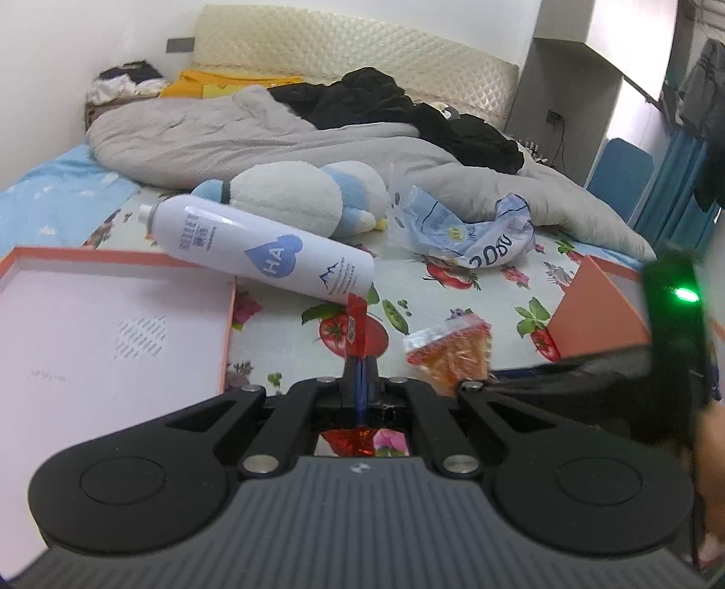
Moving the plush toy over to the white bottle requires a horizontal shift in the frame to the left.
toward the white bottle, the camera-relative depth direction for the plush toy: closer
